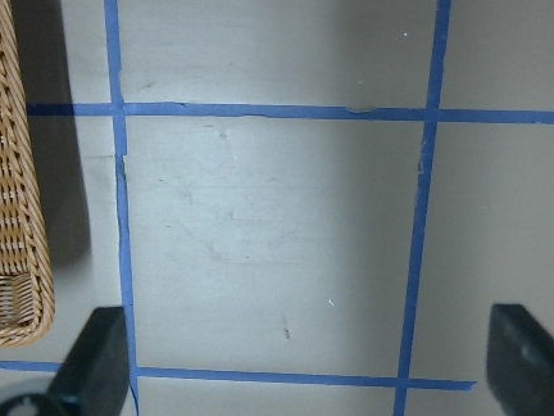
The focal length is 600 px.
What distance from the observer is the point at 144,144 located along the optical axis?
0.468 m

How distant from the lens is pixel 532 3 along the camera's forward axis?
0.421 m

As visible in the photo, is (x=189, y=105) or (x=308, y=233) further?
(x=308, y=233)

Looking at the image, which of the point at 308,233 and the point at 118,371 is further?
the point at 308,233

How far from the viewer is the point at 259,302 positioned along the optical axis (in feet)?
1.690

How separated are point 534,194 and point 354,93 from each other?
163mm

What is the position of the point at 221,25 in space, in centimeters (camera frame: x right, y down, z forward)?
(-4.1, -13.4, 43.3)

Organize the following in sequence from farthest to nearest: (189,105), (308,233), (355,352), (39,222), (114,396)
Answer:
(355,352) > (308,233) > (189,105) > (39,222) > (114,396)

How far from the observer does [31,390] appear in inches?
4.21

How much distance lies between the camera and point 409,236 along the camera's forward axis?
489mm

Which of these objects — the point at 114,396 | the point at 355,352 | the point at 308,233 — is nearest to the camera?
the point at 114,396

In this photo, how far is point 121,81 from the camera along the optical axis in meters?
0.450

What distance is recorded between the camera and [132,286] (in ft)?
1.685

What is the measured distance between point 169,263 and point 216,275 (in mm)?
40

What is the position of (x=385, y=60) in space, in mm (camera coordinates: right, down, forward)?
(80, -108, 439)

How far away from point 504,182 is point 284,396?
26.5 centimetres

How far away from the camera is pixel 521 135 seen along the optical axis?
456mm

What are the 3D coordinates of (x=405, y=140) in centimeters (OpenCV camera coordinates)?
(9.9, -5.2, 46.0)

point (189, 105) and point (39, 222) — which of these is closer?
point (39, 222)

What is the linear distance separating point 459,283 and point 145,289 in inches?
10.35

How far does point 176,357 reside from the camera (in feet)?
1.763

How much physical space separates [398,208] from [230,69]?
6.74 inches

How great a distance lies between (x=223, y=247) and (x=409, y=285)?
157mm
